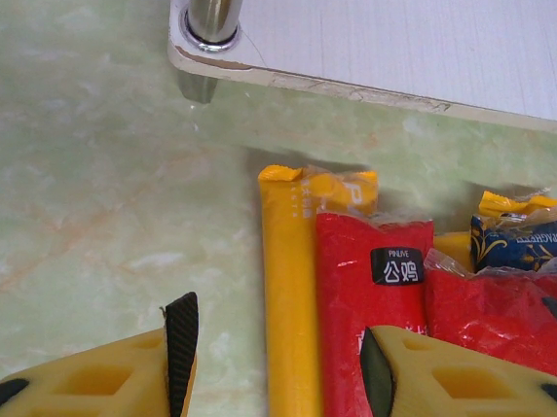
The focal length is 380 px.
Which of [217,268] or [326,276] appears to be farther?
[217,268]

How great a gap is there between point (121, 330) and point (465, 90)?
0.251 m

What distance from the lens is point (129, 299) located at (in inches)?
8.41

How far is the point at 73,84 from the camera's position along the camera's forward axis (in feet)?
0.748

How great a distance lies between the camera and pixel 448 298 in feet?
0.666

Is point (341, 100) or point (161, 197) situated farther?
point (341, 100)

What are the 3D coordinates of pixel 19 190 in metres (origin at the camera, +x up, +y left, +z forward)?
(0.010, 0.142, 0.207)

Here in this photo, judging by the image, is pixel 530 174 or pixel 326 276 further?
pixel 530 174

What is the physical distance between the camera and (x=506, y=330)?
19.1 centimetres

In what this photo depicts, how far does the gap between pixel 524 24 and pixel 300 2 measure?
0.178 m

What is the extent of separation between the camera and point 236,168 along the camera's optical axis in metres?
0.250

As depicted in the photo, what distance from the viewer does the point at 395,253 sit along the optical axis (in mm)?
214

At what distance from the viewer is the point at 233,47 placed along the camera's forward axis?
193mm

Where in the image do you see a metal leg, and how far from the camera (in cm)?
[214, 8], 16.8 cm

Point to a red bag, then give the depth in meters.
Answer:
[370,290], 0.203 meters

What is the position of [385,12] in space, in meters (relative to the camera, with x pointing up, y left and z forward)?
(0.121, -0.066, 0.232)

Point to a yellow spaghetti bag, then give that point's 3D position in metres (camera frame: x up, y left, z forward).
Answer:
[292, 308], at (-0.056, -0.008, 0.214)

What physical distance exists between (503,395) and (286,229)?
0.166m

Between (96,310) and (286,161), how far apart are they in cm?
14.7

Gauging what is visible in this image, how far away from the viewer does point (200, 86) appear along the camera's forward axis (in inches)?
9.39
